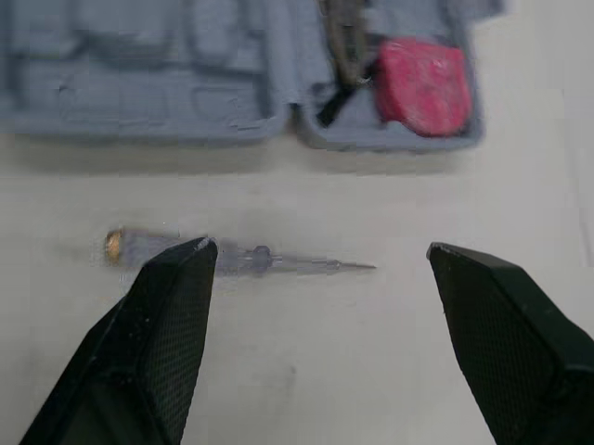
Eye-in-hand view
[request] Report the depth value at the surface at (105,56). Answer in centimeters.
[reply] Somewhere near 14.8 cm.
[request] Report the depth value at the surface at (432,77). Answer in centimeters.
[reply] Somewhere near 20.8 cm.
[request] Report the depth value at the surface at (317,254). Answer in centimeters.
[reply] Somewhere near 18.3 cm.
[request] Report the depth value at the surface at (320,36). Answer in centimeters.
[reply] Somewhere near 18.8 cm.
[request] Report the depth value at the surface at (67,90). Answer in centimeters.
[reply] Somewhere near 14.6 cm.
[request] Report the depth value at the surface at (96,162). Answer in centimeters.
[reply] Somewhere near 14.9 cm.
